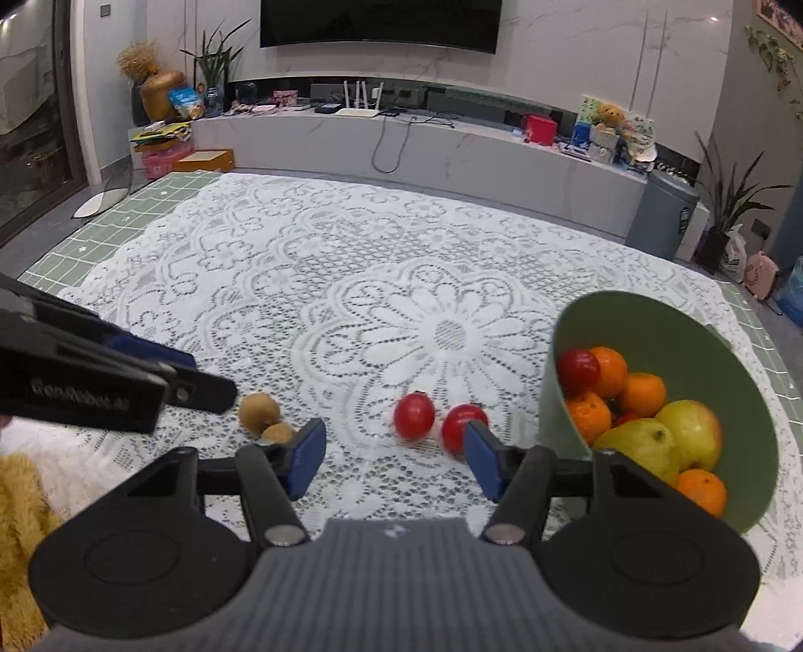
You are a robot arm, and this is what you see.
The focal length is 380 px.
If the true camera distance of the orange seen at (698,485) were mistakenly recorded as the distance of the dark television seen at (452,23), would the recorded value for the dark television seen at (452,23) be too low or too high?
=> Too low
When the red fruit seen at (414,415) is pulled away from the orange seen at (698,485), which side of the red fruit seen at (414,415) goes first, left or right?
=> Left
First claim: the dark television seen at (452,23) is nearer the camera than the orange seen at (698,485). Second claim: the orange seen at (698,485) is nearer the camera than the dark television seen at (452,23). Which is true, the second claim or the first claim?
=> The second claim
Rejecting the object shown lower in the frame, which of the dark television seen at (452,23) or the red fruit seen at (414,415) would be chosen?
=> The dark television
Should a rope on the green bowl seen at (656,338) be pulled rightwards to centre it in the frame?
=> No
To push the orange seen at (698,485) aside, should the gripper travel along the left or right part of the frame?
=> Right
